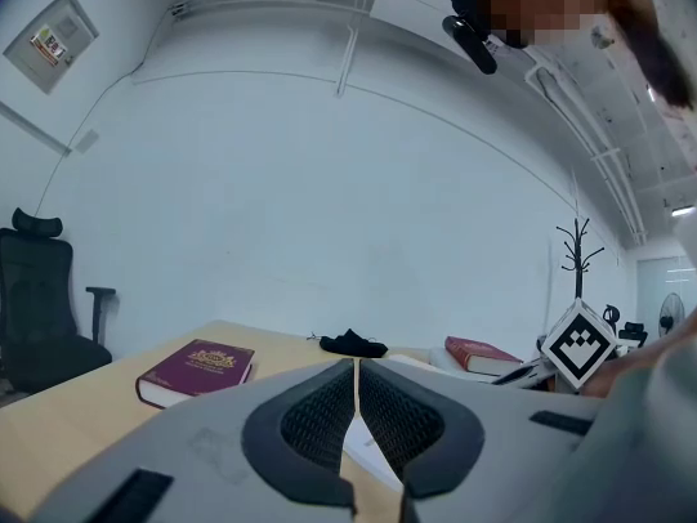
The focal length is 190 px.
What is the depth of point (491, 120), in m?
1.127
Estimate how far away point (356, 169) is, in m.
0.866
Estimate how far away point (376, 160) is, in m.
0.890
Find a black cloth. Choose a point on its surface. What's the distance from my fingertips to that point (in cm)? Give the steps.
Where the fingertips would meet: at (365, 354), depth: about 11.0 cm
Black cloth: at (349, 344), depth: about 70.1 cm
Ahead = object depth - fingertip depth = 70.1 - 11.0 = 59.1 cm
Right of the fingertips: about -1.7 cm
Down from the fingertips: about 24.8 cm
Total distance = sqrt(ahead^2 + right^2 + down^2) = sqrt(59.1^2 + (-1.7)^2 + 24.8^2) = 64.1 cm
